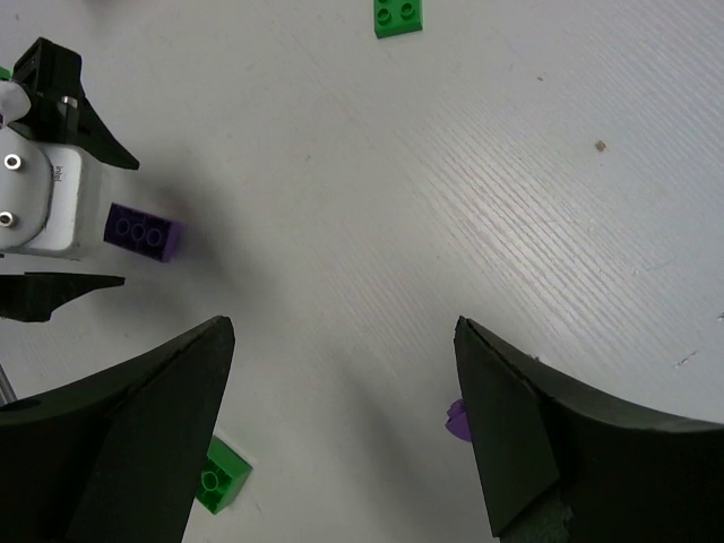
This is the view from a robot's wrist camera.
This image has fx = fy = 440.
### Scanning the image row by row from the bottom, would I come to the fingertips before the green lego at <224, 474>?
No.

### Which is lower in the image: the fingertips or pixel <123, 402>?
Pixel <123, 402>.

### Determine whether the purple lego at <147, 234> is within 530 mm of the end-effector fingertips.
Yes.

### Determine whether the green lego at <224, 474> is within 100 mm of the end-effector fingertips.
No.

